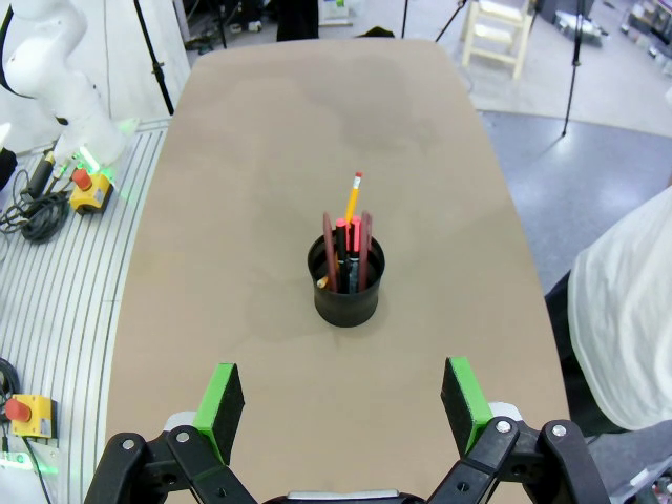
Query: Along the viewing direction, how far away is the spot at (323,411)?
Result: 421 millimeters.
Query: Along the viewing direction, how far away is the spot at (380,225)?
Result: 545 millimeters.
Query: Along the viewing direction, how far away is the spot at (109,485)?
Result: 69 millimeters.
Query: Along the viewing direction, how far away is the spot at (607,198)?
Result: 1752 millimeters.
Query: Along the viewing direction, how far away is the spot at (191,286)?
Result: 503 millimeters.
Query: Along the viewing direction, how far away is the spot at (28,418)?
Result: 458 millimeters.
